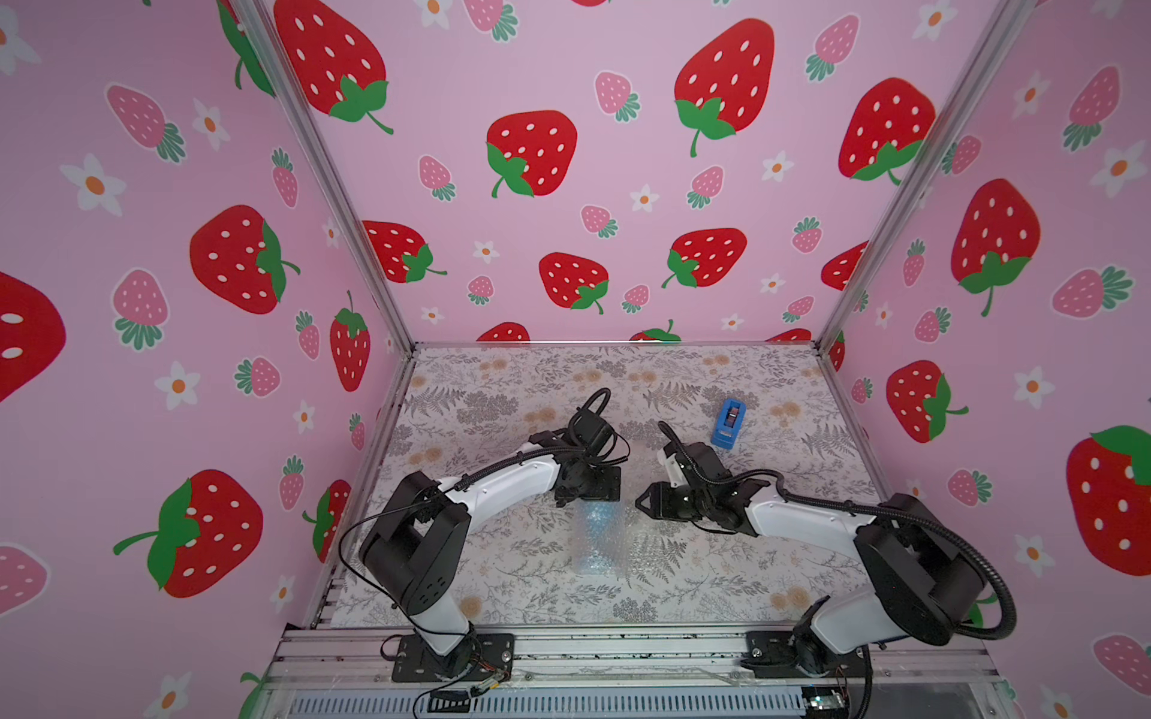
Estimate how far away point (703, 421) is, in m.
1.082
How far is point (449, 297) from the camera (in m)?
1.144
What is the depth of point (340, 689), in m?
0.728
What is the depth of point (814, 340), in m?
1.280
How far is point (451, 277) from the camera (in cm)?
110.6
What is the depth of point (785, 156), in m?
0.891
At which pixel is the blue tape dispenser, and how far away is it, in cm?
(729, 423), 102.8 cm
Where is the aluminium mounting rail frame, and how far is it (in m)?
(328, 661), 0.763 m
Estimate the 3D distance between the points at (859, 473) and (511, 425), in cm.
81.4
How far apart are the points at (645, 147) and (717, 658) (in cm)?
96.7
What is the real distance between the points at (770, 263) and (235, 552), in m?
1.212
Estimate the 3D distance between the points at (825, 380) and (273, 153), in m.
1.308
